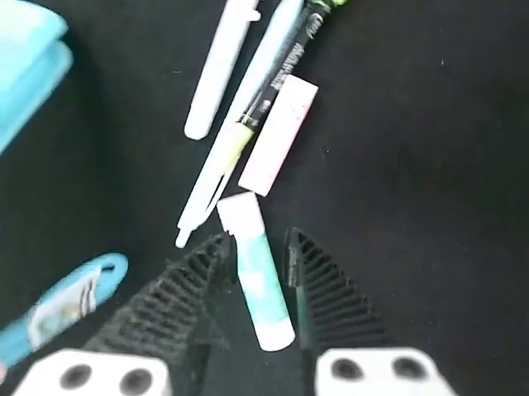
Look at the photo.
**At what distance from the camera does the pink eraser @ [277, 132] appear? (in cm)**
18.8 centimeters or so.

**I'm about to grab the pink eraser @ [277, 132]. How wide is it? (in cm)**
1.7 centimeters or so.

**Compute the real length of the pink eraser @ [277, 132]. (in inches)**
It comes to about 2.4 inches.

